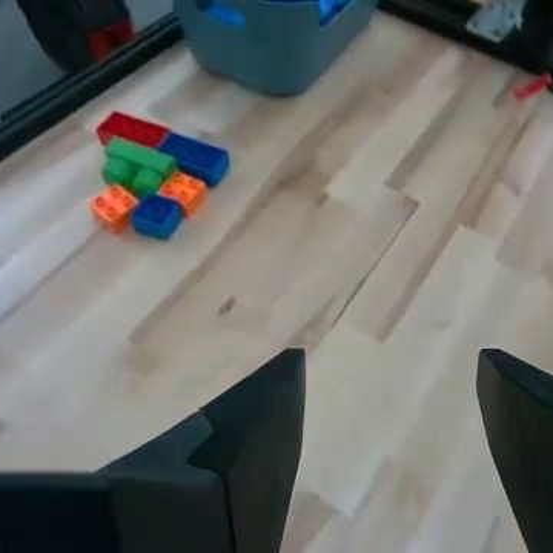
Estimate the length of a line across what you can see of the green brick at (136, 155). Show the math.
Real size ≈ 6.7 cm
Endpoints: (107, 145), (174, 168)
Size in pixels = √((174 − 107)² + (168 − 145)²) = 71 px
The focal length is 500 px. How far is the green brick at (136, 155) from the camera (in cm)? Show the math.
Depth = focal length × real size / size in pixels = 500 × 6.7 / 71 = 47.2 cm
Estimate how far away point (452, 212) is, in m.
0.495
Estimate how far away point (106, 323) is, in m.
0.398
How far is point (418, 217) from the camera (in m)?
0.487
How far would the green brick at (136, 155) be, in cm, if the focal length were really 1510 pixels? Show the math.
Depth = focal length × real size / size in pixels = 1510 × 6.7 / 71 = 142.5 cm
